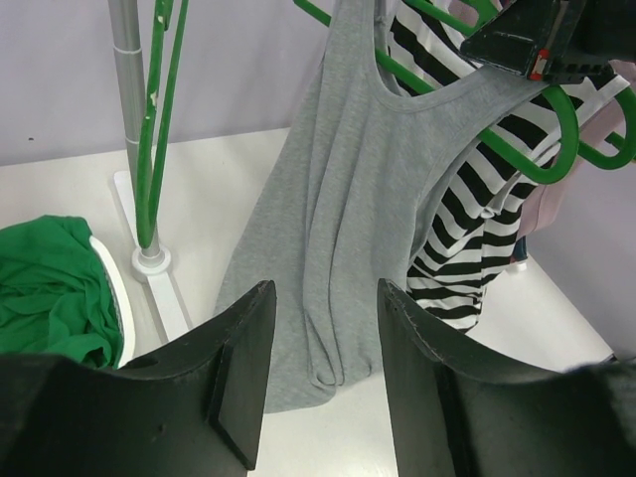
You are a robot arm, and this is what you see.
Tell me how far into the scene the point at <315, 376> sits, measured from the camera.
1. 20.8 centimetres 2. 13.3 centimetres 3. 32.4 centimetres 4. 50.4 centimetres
4. 50.4 centimetres
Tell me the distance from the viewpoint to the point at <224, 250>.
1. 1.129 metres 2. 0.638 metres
2. 0.638 metres
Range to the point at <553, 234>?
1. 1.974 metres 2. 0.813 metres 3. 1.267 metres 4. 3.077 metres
2. 0.813 metres
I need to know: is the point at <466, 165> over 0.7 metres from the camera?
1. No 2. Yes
1. No
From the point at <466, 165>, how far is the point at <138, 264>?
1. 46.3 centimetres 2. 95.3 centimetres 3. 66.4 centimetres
1. 46.3 centimetres
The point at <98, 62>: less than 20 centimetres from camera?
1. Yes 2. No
2. No
